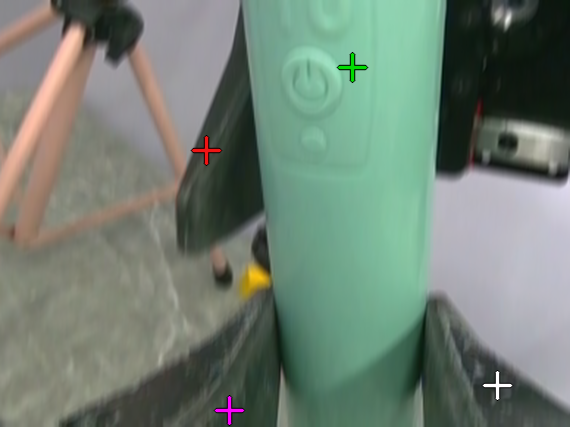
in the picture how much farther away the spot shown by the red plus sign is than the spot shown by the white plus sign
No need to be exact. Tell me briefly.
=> About 4 centimetres further away.
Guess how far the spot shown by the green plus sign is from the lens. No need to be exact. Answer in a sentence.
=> The camera is 10 centimetres from the spot shown by the green plus sign.
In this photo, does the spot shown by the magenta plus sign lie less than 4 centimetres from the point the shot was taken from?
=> no
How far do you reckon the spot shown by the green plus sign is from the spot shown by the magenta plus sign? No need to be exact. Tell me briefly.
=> 5 centimetres or so.
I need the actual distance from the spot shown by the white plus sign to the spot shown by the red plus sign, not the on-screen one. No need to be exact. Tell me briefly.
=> About 7 centimetres.
